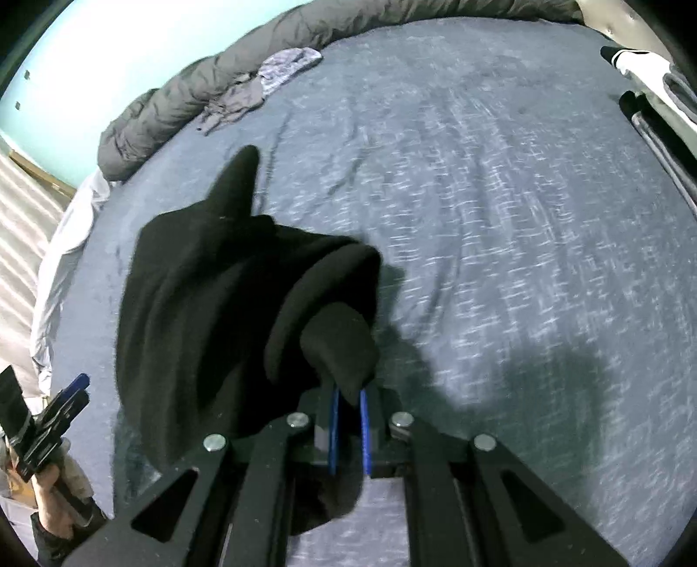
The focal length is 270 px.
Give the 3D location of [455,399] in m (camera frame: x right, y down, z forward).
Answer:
(0.062, 0.057, 0.137)

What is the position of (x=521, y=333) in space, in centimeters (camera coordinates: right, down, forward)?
(10.3, 2.0, 13.4)

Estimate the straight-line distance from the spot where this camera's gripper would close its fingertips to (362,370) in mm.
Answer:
29

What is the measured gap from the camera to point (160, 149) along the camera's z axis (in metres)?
0.63

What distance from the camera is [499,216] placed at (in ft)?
0.54

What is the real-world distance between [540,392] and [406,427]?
0.327ft

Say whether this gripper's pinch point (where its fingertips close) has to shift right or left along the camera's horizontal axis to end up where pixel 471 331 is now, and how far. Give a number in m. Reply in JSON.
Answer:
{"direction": "right", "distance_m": 0.074}

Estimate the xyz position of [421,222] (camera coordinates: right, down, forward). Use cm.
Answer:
(5.5, -5.7, 18.9)

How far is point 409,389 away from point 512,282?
3.68 inches

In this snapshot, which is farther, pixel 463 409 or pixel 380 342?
pixel 380 342

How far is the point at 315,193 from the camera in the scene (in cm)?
23.8

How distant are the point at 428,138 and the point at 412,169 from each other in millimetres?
47

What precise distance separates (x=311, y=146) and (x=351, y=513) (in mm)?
345

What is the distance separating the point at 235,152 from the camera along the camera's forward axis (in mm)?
351

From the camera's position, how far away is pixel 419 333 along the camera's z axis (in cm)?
16.3

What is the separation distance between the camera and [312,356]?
11.3cm

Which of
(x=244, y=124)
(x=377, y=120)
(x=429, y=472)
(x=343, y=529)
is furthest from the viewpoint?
(x=244, y=124)

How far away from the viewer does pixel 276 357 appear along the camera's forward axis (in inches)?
4.56

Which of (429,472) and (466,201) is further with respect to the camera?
(466,201)

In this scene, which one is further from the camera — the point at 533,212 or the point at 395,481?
the point at 533,212

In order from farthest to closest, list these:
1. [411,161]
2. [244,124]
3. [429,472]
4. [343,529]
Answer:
1. [244,124]
2. [411,161]
3. [343,529]
4. [429,472]

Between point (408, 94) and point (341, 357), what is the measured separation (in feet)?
1.08

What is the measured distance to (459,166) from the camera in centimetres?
19.1

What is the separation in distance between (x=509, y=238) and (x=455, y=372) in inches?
3.89

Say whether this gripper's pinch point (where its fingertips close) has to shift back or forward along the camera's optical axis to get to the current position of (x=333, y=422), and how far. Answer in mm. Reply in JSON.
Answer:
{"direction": "back", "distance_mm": 51}

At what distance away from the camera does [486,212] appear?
17.0 cm

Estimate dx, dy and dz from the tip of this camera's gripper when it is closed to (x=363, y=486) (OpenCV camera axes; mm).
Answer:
(9, 75, 3)
